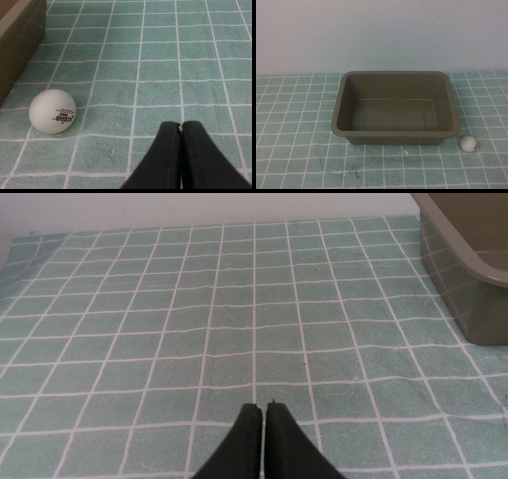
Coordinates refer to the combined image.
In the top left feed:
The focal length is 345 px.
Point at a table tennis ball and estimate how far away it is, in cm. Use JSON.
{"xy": [52, 112], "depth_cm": 30.2}
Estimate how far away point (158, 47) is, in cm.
43.6
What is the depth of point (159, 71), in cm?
39.9
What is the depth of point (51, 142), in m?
0.313
